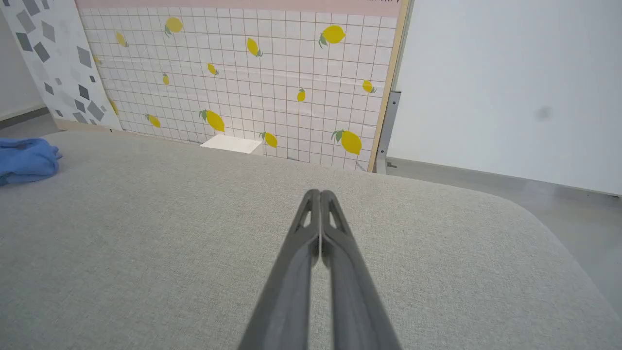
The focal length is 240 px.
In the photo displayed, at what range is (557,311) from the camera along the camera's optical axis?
24.1 centimetres

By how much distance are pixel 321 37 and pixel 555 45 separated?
779 millimetres

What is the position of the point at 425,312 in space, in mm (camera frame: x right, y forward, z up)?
(109, 226, -134)

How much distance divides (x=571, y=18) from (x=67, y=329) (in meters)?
1.321

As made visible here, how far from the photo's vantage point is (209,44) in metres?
0.857

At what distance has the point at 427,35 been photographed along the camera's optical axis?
2.739ft

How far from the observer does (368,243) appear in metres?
0.291

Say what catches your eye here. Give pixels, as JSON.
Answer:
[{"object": "garment", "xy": [25, 158]}]

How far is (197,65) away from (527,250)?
1.072 meters

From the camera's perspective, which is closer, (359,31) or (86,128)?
(359,31)

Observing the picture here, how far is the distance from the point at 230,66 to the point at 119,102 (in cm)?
64.8

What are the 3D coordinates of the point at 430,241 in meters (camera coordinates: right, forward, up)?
(0.152, 0.305, -0.087)

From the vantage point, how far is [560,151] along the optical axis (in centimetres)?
91.0

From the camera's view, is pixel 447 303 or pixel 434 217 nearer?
pixel 447 303

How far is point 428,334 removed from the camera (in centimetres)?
21.0

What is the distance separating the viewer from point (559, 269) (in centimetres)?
29.1

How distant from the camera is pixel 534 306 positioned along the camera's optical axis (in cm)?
24.3

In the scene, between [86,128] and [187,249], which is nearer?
[187,249]
